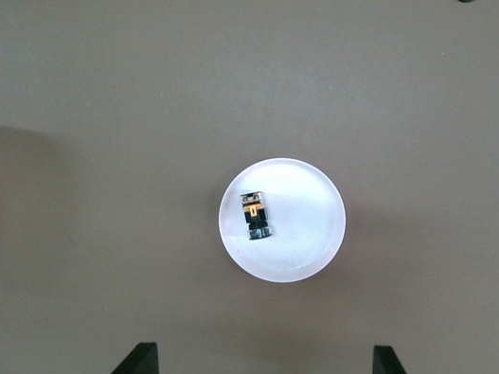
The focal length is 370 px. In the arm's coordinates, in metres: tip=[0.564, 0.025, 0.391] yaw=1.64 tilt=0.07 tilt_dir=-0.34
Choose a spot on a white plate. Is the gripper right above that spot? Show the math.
White plate: at (302, 201)
Where the gripper would land: (290, 215)
Error right in the picture ≈ 0.019 m
Error up in the picture ≈ 0.022 m
Picture right, in the arm's axes = (cos(yaw), sin(yaw)) = (cos(1.64), sin(1.64)) = (-0.069, 0.998)
Picture up, in the arm's axes = (-sin(yaw), cos(yaw)) = (-0.998, -0.069)
Move = error right * picture right + error up * picture up = 0.019 * (-0.069, 0.998) + 0.022 * (-0.998, -0.069) = (-0.023, 0.017) m
Goal = tip + move = (0.564, 0.025) + (-0.023, 0.017) = (0.541, 0.042) m
Length of the move = sqrt((-0.023)^2 + 0.017^2) = 0.029 m
Lined up (within 0.02 m)? 0.029 >= 0.02, so no
